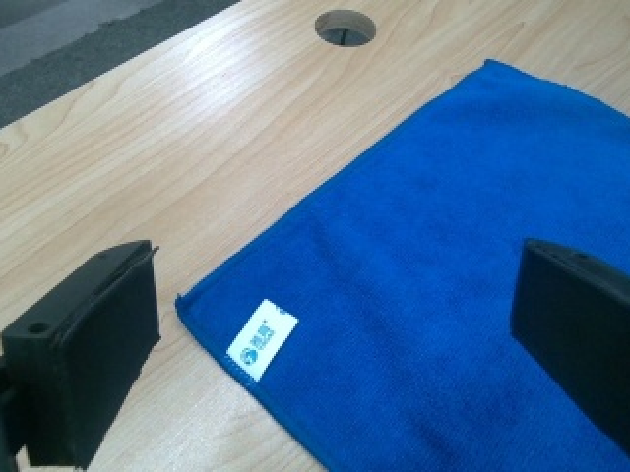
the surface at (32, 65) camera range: 43.7 in.
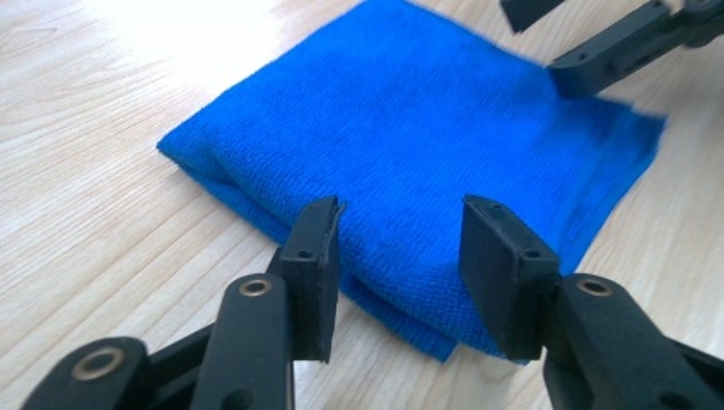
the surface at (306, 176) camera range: 5.4 in.
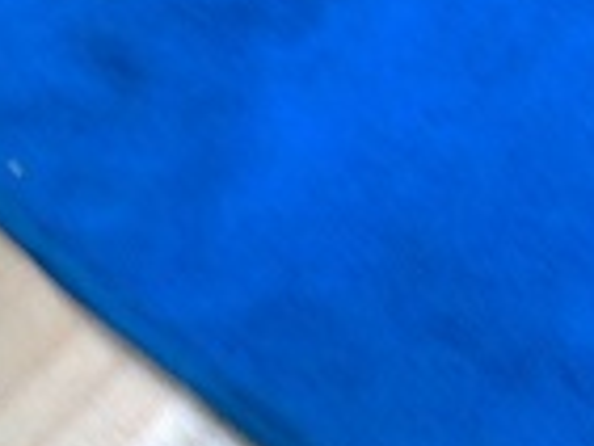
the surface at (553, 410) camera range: 6.1 in.
